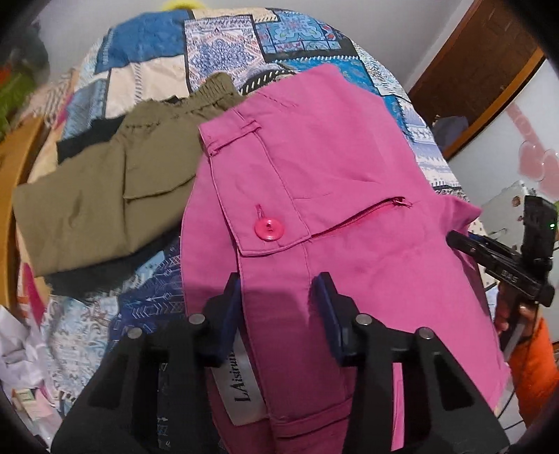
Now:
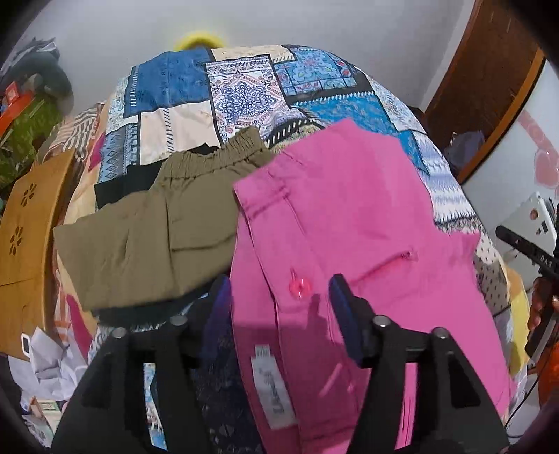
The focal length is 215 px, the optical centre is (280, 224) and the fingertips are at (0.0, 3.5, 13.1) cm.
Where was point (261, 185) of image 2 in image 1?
[228, 122]
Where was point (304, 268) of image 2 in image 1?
[274, 206]
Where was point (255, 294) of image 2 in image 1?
[213, 240]
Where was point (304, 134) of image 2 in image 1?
[280, 80]
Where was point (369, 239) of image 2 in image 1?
[353, 180]
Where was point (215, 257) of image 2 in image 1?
[172, 205]
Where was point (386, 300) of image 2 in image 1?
[376, 252]
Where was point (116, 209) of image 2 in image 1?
[74, 163]
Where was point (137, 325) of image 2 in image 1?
[90, 292]
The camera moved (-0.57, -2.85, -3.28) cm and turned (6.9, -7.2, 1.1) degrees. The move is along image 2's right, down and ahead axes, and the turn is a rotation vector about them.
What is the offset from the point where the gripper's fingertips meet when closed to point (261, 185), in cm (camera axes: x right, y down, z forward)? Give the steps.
In image 1: (228, 122)
Lens distortion: too large to triangulate
Depth ~ 21.5 cm
Right of the camera = (x - centre x) * depth / focal length = (261 - 280) * 21.5 / 215 = -1.9 cm
Down from the camera = (y - centre y) * depth / focal length = (185 - 224) * 21.5 / 215 = -3.9 cm
From the fingertips = (right, down, depth) - fingertips = (-1.9, -3.9, 21.5) - (0.0, 3.5, 13.1) = (-1.9, -7.4, 8.4) cm
Between the fingers? no
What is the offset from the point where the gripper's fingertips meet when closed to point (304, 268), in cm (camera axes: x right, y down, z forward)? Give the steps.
In image 1: (274, 206)
Lens distortion: small
With the camera's turn undone = (274, 206) rotated by (-6.9, 7.2, -1.1) degrees = (301, 232)
Shift in y = 232 - 268 = -36 px
Pixels from centre = 232 - 224 = 8 px
Depth = (focal length * move down - pixels from centre * move ahead) / shift = (215 * (-2.85) - 8 * (-3.28)) / (-36) = (-612.75 - (-26.24)) / (-36) = -586.51 / (-36) = 16.3 cm
Right of the camera = (x - centre x) * depth / focal length = (304 - 280) * 16.3 / 215 = 1.8 cm
Down from the camera = (y - centre y) * depth / focal length = (268 - 224) * 16.3 / 215 = 3.3 cm
From the fingertips = (right, down, depth) - fingertips = (1.8, 3.3, 16.3) - (0.0, 3.5, 13.1) = (1.8, -0.2, 3.2) cm
Between the fingers? no
